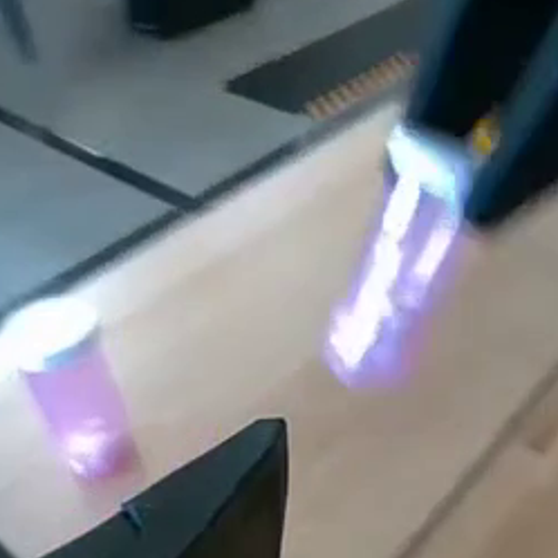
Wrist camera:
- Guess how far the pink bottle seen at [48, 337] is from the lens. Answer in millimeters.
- 214 millimeters
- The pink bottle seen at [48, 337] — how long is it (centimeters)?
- 6.4 centimeters
